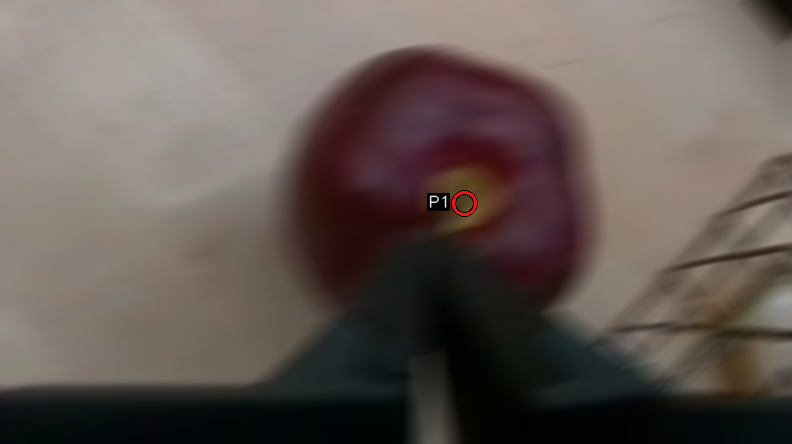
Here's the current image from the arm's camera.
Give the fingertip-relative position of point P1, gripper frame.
right: 0.7 cm, then up: 0.4 cm, then forward: 1.4 cm
